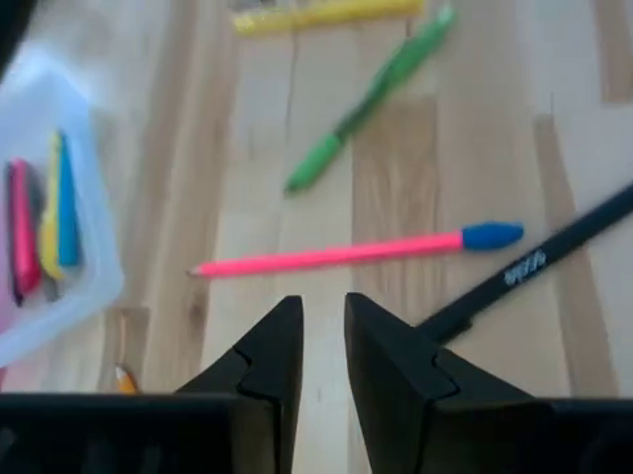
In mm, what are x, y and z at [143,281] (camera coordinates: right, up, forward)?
(-114, -29, 273)

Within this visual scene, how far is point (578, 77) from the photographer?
0.213 m

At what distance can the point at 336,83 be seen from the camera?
10.54 inches

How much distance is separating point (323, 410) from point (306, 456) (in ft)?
0.074

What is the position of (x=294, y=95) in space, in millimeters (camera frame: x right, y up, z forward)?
(-15, 92, 277)

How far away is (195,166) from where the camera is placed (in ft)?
0.953

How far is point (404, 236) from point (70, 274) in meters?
0.236

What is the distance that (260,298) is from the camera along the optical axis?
0.237m

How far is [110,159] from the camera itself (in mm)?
329

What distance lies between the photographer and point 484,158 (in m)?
0.217

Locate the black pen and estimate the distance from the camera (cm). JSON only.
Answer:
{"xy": [554, 254], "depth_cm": 18.4}

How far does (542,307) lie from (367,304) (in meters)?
0.121

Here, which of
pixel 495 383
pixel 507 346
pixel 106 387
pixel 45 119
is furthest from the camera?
pixel 45 119

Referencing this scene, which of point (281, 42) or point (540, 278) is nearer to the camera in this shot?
point (540, 278)

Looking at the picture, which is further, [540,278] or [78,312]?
[78,312]

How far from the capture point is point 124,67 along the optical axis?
36.4 cm

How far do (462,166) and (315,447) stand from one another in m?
0.154

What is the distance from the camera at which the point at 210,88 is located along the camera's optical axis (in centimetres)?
31.2
